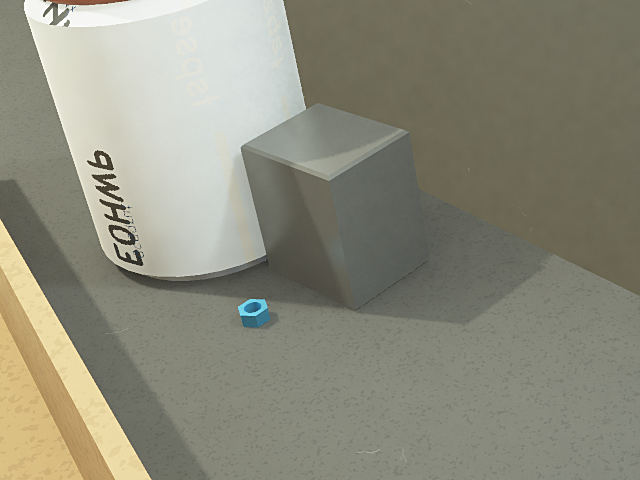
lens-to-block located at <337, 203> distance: 39.3 cm.
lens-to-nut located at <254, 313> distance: 41.6 cm.
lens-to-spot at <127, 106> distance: 40.8 cm.
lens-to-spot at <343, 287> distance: 41.2 cm.
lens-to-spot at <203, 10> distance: 39.6 cm.
